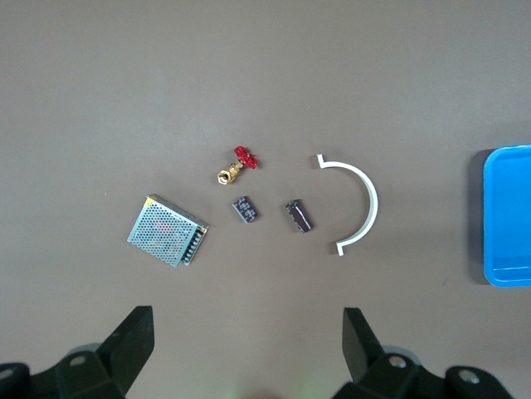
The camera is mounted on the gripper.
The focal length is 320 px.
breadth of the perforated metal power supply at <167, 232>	0.127 meters
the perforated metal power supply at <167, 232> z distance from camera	0.617 meters
